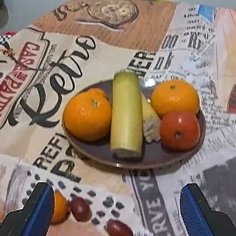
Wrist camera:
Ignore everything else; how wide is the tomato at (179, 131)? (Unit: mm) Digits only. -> 49
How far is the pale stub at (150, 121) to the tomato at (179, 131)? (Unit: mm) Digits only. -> 44
